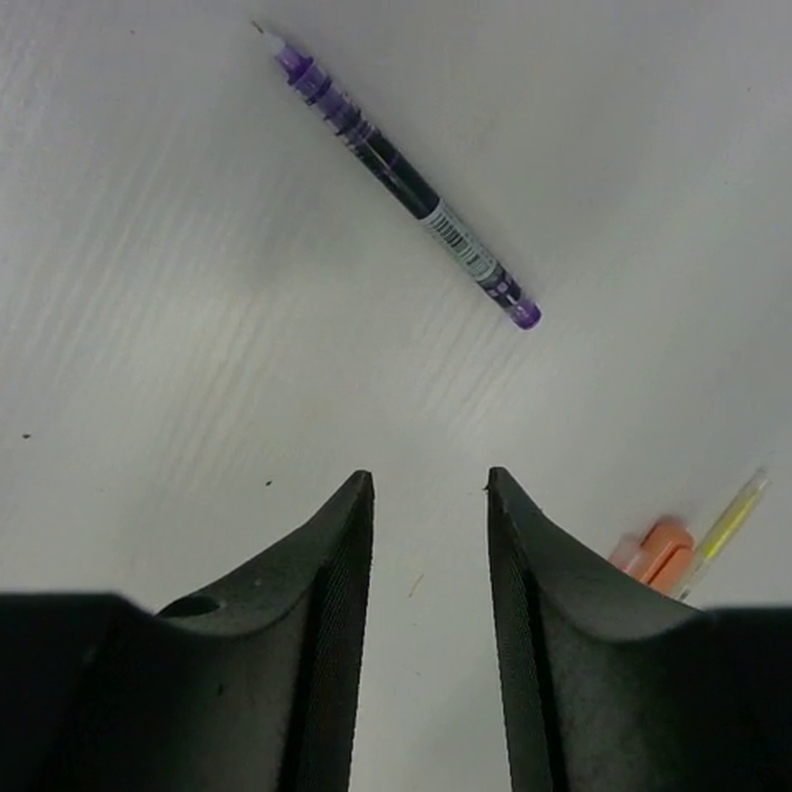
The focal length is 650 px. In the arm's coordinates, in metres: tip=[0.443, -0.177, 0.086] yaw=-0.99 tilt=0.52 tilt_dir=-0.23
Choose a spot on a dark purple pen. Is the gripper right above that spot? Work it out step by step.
Dark purple pen: pixel (309, 78)
Spot straight below the gripper: (339, 348)
Gap right in the image ≈ -0.004 m
Gap up in the image ≈ 0.080 m
Image right, in the arm's axes = (cos(yaw), sin(yaw)) = (cos(-0.99), sin(-0.99)) = (0.549, -0.836)
Image up, in the arm's axes = (-sin(yaw), cos(yaw)) = (0.836, 0.549)
Move = gap right * image right + gap up * image up = -0.004 * (0.549, -0.836) + 0.080 * (0.836, 0.549) = (0.065, 0.047) m
New position = tip + move = (0.443, -0.177) + (0.065, 0.047) = (0.508, -0.130) m
Distance to move = sqrt(0.065^2 + 0.047^2) = 0.080 m
Lined up (within 0.02 m)? 0.080 >= 0.02, so no
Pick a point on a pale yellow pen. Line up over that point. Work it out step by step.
Pale yellow pen: pixel (741, 507)
Spot straight below the gripper: (339, 348)
Gap right in the image ≈ 0.209 m
Gap up in the image ≈ -0.134 m
Image right, in the arm's axes = (cos(yaw), sin(yaw)) = (cos(-0.99), sin(-0.99)) = (0.549, -0.836)
Image up, in the arm's axes = (-sin(yaw), cos(yaw)) = (0.836, 0.549)
Move = gap right * image right + gap up * image up = 0.209 * (0.549, -0.836) + (-0.134) * (0.836, 0.549) = (0.003, -0.248) m
New position = tip + move = (0.443, -0.177) + (0.003, -0.248) = (0.446, -0.425) m
Distance to move = sqrt(0.003^2 + (-0.248)^2) = 0.248 m
Lined up before moving (within 0.02 m)? 0.248 >= 0.02, so no
